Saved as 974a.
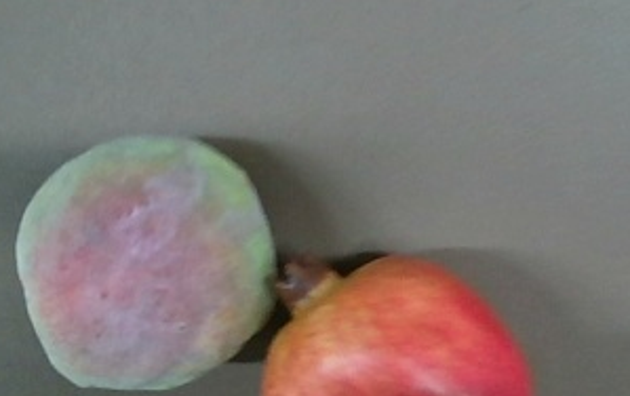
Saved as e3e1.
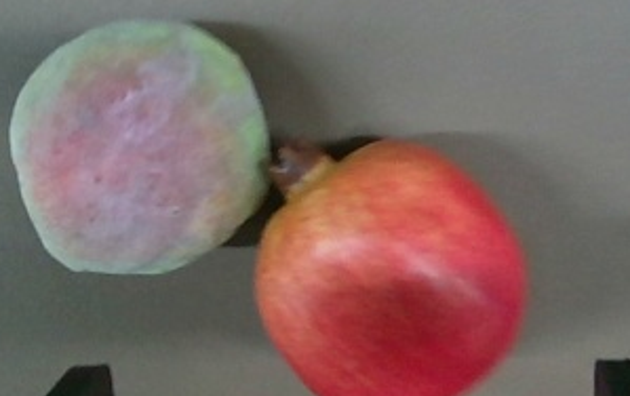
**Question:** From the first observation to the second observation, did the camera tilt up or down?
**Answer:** down

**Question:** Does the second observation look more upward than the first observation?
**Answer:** no

